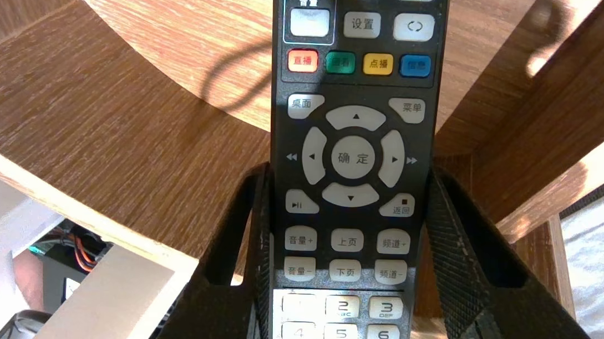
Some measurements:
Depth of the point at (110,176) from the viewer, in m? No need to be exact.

Estimated at 0.19 m.

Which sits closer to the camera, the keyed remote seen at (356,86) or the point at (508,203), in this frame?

The keyed remote seen at (356,86) is nearer.

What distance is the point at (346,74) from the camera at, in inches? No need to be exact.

The camera is 4 in from the point at (346,74).

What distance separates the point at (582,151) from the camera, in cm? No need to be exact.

Depth: 11 cm.

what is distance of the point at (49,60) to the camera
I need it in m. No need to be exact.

0.19 m or so.

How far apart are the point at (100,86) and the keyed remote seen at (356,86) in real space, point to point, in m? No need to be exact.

Estimated: 0.17 m.

